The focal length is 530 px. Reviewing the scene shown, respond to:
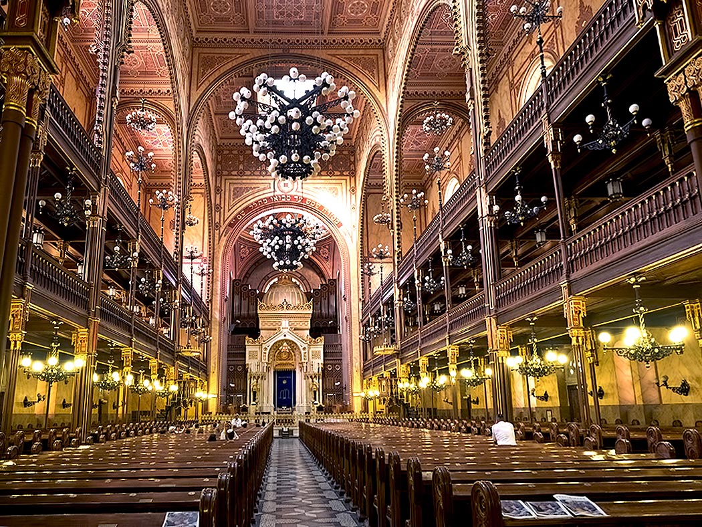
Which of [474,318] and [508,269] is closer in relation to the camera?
[474,318]

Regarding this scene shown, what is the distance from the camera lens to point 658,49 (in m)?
8.70

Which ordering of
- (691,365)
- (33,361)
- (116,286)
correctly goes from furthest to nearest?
(116,286)
(33,361)
(691,365)

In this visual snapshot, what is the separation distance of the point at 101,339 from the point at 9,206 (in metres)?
10.0

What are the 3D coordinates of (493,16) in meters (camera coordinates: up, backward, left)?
(8.91, -19.00, -5.15)

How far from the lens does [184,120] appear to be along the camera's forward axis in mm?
22422

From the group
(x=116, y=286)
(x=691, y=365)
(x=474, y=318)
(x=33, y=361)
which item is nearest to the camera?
(x=691, y=365)

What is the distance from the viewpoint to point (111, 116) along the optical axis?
14.2m

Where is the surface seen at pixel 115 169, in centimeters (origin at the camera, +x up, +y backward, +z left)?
(441, -2475, 1107)

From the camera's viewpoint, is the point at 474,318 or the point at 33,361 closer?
the point at 474,318

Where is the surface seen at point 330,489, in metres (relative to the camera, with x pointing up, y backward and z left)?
(-4.18, -9.77, 0.38)

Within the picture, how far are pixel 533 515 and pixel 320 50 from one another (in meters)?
24.2

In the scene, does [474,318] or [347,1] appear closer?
[474,318]

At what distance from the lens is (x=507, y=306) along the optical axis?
13117mm

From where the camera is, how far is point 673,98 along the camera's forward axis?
6.43 m

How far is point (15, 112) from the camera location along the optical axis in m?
6.04

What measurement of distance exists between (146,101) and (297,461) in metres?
16.2

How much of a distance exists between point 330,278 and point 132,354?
27279 millimetres

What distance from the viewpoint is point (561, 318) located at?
1313cm

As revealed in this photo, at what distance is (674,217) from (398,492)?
5.70m

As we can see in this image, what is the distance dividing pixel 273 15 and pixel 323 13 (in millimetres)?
2129

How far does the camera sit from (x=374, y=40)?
24.3 metres

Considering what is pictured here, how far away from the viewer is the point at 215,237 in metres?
31.9
